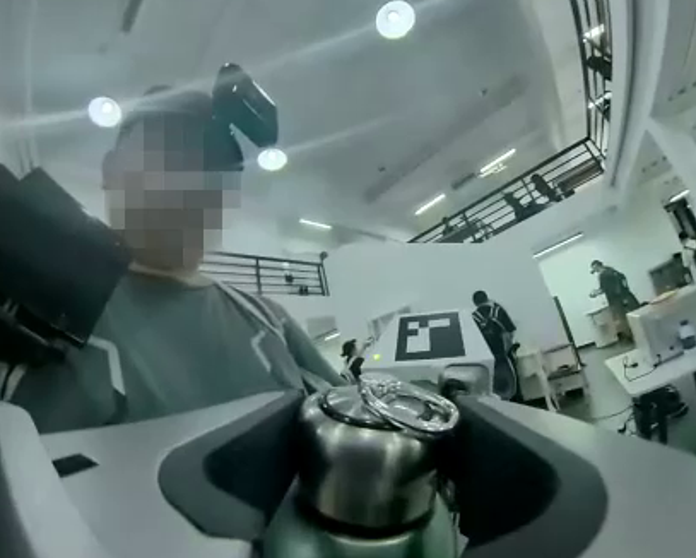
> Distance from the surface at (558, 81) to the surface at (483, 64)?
73.1 inches
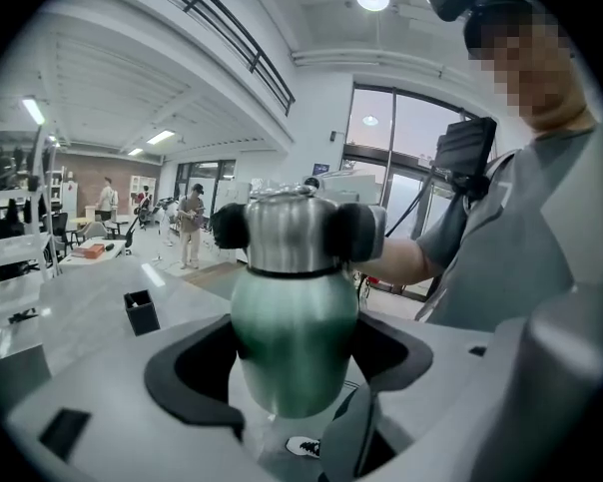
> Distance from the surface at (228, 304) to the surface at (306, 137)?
128.9 inches
